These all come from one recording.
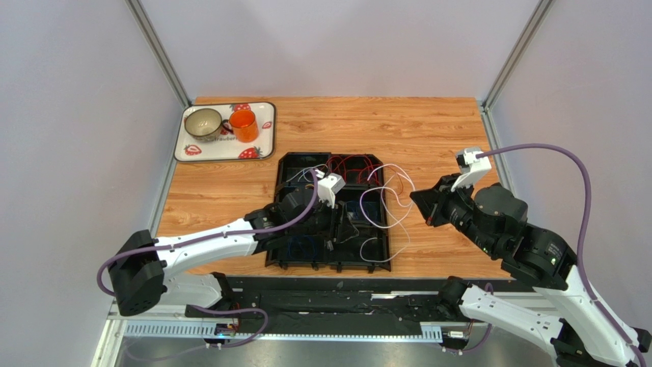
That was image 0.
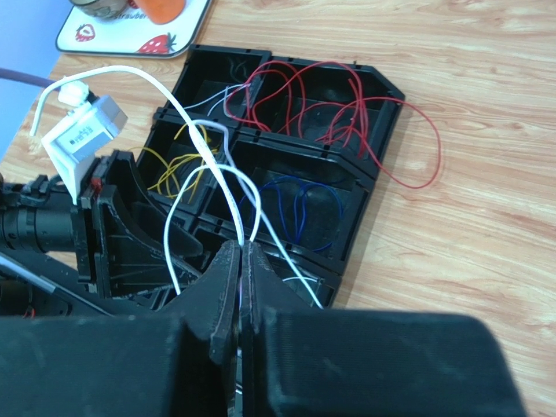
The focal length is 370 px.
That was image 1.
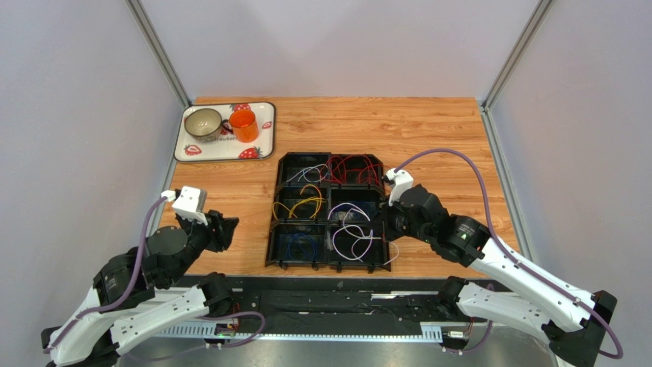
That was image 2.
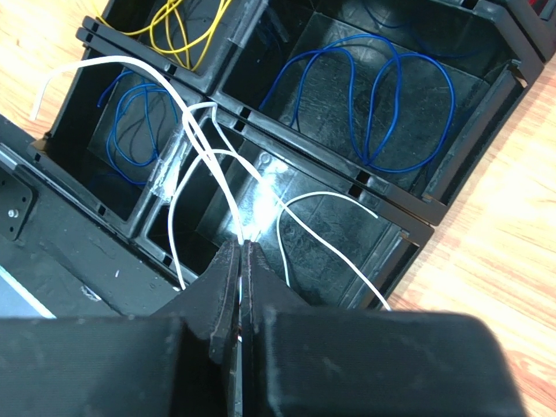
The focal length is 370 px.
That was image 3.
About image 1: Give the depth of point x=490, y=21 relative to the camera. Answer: 52.0 centimeters
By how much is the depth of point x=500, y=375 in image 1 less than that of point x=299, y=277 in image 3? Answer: 28.8 centimeters
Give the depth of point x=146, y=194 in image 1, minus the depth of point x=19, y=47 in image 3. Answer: -8.0 centimeters
